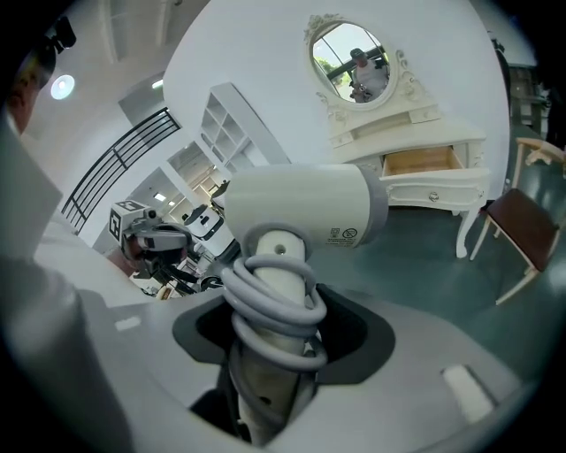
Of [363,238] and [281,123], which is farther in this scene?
[281,123]

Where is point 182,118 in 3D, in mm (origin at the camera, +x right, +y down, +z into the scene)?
(-2098, -2223, 1916)

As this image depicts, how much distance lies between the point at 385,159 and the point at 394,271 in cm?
76.4

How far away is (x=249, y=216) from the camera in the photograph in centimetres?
9.4

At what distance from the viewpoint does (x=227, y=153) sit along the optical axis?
5.589ft

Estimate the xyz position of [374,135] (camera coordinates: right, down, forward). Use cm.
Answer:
(56.0, -55.2, 63.9)

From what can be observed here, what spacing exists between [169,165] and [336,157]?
3442 mm

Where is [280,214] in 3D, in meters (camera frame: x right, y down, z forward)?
(-0.002, -0.007, 0.093)

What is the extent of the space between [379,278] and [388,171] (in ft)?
2.473

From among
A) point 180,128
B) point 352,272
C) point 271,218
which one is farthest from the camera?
point 180,128

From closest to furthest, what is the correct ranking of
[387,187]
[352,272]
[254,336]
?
[254,336]
[387,187]
[352,272]

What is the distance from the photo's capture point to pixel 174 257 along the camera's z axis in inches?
9.91

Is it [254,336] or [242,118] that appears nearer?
[254,336]

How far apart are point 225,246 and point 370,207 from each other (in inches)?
103.95

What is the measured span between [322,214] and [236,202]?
6.3cm

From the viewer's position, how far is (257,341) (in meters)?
0.060

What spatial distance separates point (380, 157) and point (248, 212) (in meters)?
0.741

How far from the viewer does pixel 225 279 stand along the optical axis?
0.227 ft

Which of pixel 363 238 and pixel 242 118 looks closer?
pixel 363 238

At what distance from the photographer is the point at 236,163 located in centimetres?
182.7

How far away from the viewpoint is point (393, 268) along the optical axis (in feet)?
2.600

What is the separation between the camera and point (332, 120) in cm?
82.8

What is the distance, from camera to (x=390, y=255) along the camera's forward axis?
87.0 centimetres
